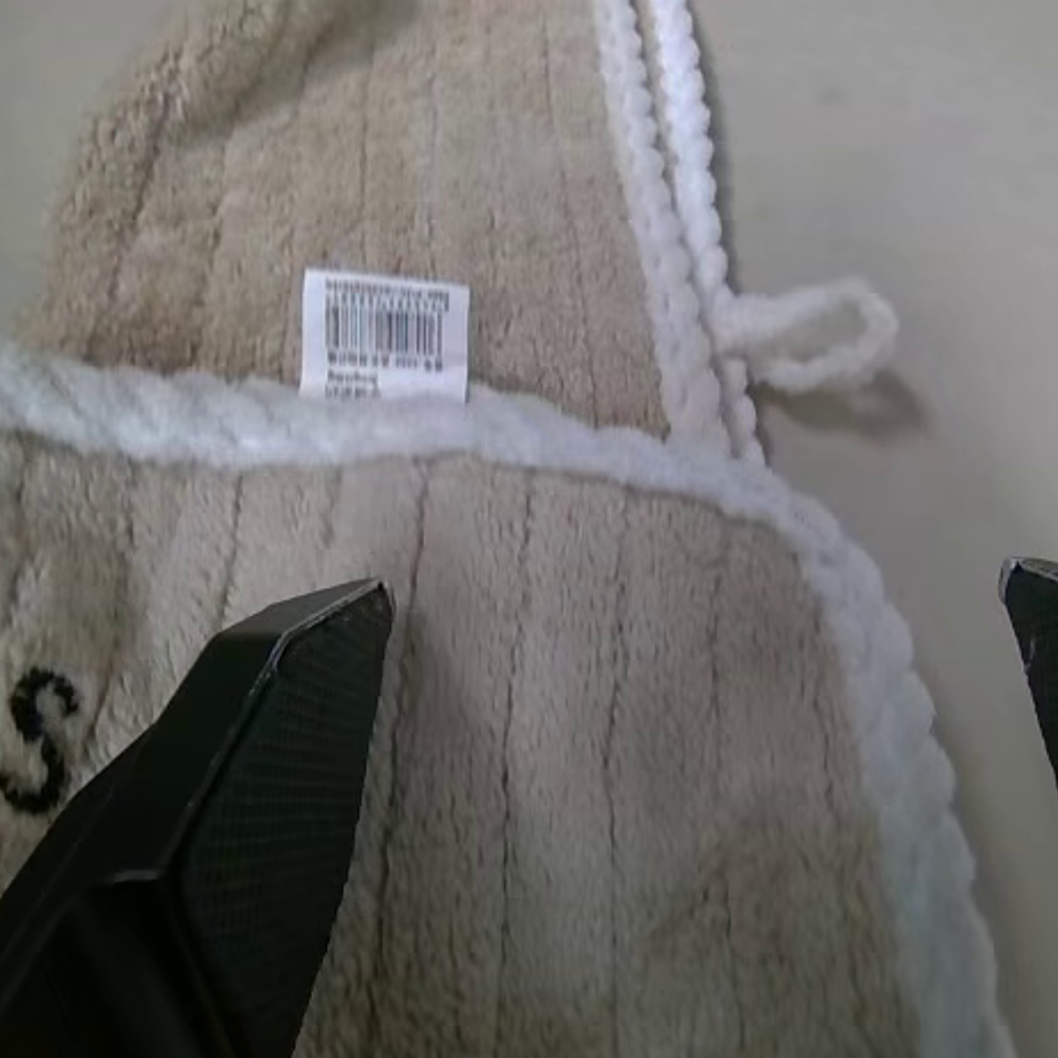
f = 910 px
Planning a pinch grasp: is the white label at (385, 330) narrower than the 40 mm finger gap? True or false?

true

